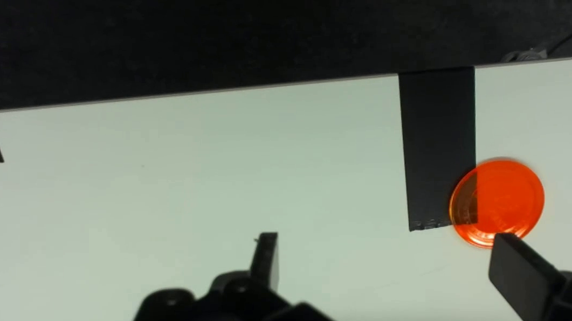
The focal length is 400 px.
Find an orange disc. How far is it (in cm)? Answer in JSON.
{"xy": [497, 198], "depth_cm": 28.9}
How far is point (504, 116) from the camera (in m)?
0.27
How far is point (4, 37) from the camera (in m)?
0.98
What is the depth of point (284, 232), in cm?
29.1
